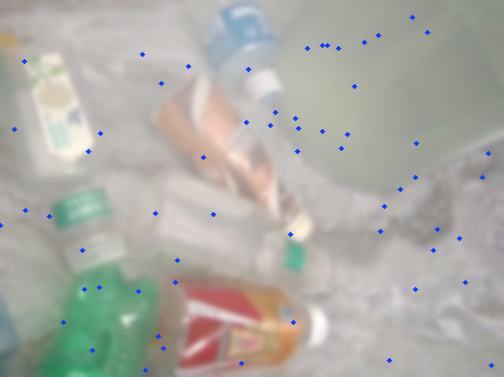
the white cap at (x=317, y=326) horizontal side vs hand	right
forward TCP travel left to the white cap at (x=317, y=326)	25 centimeters
